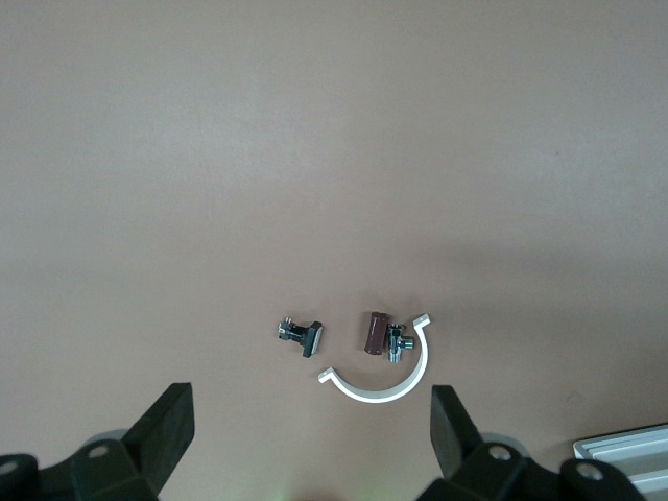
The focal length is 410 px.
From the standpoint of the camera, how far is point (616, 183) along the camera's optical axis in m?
0.587

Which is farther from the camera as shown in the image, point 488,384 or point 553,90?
point 488,384

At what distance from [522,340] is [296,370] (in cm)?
36.2

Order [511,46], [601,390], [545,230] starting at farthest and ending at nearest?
[601,390] → [545,230] → [511,46]

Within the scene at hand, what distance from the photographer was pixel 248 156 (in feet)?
1.985

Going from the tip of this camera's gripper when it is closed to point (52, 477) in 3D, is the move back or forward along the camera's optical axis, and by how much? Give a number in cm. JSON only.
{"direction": "back", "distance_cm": 6.2}

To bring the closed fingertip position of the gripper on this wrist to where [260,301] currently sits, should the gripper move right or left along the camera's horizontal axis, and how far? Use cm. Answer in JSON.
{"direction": "left", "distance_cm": 11.2}

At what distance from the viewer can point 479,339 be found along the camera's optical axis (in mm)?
636

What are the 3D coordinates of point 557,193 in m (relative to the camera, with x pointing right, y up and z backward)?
(0.326, 0.091, -0.594)

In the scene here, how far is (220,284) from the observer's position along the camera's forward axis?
0.641 meters

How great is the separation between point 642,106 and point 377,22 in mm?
394

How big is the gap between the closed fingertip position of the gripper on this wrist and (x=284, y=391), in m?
0.534

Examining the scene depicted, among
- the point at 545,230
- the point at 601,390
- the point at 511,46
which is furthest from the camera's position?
the point at 601,390

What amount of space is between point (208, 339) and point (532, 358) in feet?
1.711

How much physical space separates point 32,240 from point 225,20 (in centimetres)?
45.9

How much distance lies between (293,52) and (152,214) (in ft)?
1.060

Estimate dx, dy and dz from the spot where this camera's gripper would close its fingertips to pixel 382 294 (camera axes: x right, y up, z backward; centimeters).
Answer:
(8.1, 0.0, -46.7)

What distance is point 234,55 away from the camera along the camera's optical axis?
58.1 cm

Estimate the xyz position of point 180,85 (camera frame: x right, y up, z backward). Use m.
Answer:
(-0.231, 0.250, -0.591)

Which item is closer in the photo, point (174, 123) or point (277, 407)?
point (174, 123)

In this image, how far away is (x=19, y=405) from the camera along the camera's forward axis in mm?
693

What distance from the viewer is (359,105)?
0.585 metres

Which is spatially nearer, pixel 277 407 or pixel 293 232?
pixel 293 232

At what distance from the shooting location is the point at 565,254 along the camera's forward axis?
0.608m

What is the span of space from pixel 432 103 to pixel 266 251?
329 mm

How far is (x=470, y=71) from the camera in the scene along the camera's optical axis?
571 mm

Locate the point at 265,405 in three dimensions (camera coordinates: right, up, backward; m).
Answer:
(-0.120, -0.251, -0.673)
